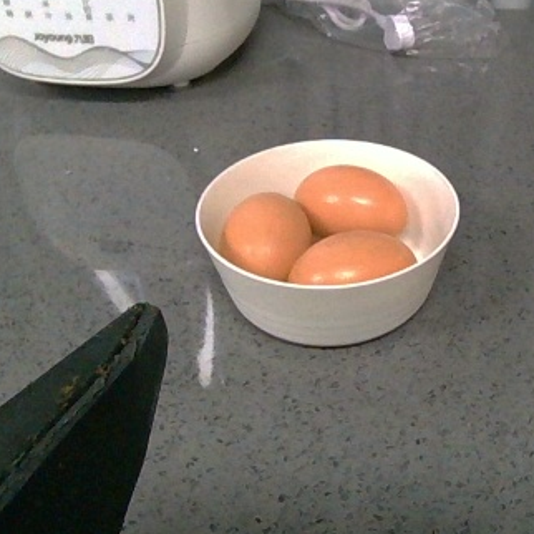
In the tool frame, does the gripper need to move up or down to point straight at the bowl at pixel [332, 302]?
Shift down.
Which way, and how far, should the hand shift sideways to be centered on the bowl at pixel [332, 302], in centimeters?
Just about 2.2 centimeters to the left.
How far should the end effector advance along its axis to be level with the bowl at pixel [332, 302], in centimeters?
The bowl at pixel [332, 302]: 12.5 centimeters.
